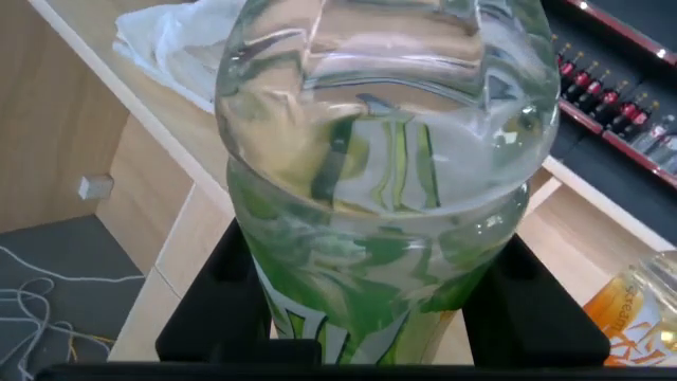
Could you tell me how far apart the point at (94, 180) and the point at (104, 324) really are? Measure in m.
approx. 0.499m
I'm trying to tell which is farther from the camera, the point at (94, 180) or the point at (24, 308).
the point at (94, 180)
What's the range from the camera to the point at (20, 159)? Measure in m.
approx. 1.004m
Can you estimate how far the point at (24, 308) is from the point at (20, 159)? Measure in m.
approx. 0.451m
Along the viewing direction, how far away is the point at (80, 327)? Measure in m.
approx. 1.067m
